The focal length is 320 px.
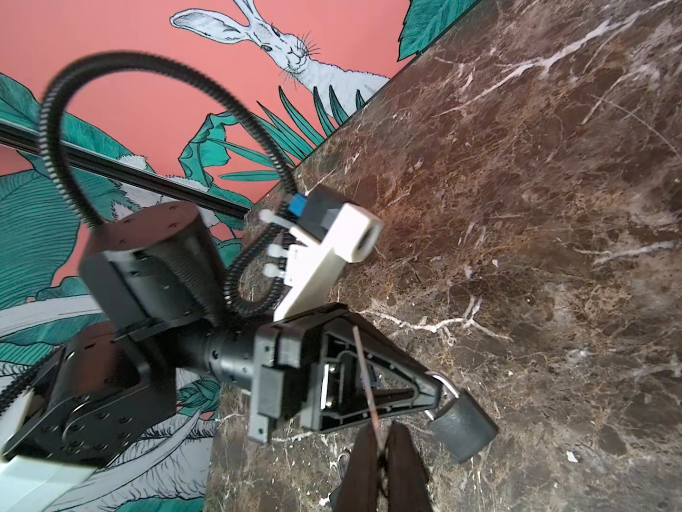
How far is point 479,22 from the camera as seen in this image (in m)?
0.383

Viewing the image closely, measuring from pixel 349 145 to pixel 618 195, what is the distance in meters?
0.429

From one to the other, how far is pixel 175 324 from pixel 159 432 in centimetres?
72.6

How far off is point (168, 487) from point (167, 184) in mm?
681

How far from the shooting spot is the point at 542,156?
28.1cm

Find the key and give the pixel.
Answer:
[373, 411]

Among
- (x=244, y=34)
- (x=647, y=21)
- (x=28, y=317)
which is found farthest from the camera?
(x=28, y=317)

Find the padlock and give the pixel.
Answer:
(465,426)

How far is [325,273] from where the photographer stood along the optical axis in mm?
217

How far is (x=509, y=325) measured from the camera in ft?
0.897

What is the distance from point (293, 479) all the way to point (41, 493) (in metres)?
0.338

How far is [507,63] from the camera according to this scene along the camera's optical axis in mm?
336

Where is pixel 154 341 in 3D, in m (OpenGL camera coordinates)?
(-0.131, -0.057, -0.247)

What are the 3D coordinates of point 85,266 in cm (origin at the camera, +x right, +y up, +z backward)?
(-14.1, -0.6, -19.9)

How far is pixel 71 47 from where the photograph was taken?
0.572m

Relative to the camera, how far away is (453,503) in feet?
0.921

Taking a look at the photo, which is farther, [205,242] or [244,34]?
[244,34]

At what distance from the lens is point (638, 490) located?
0.595 feet

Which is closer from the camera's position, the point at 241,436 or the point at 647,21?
the point at 647,21
